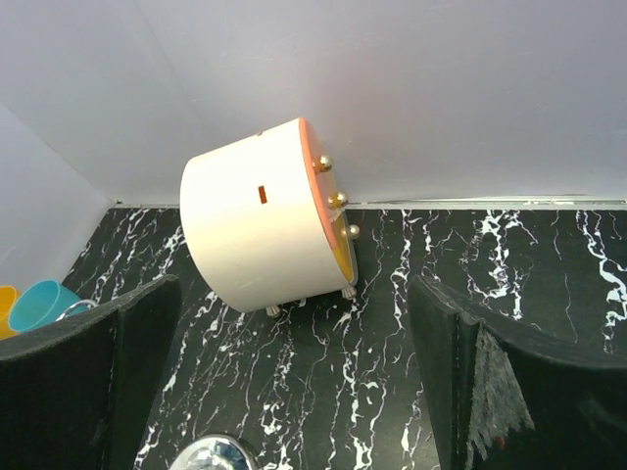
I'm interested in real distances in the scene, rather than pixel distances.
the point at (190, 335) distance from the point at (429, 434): 0.404 m
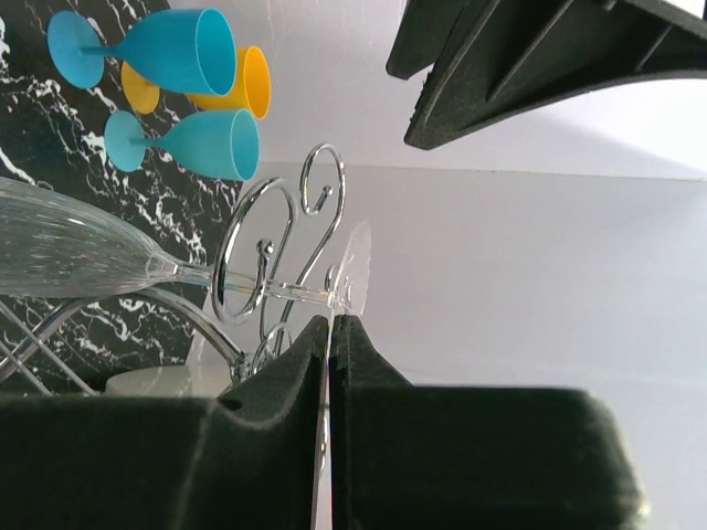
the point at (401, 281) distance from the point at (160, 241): 0.414 m
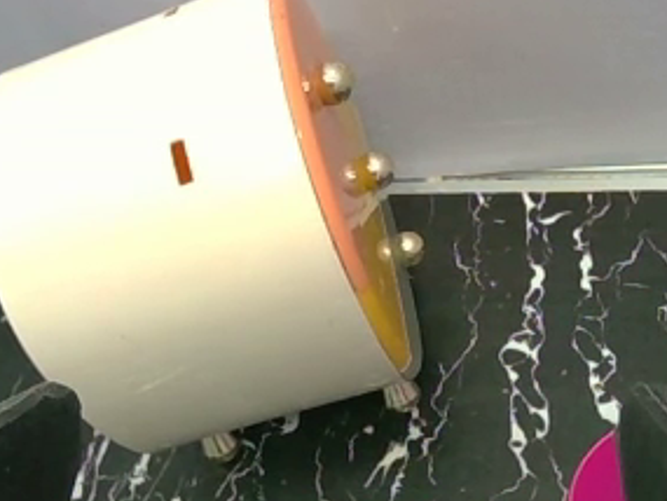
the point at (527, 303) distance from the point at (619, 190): 0.111 m
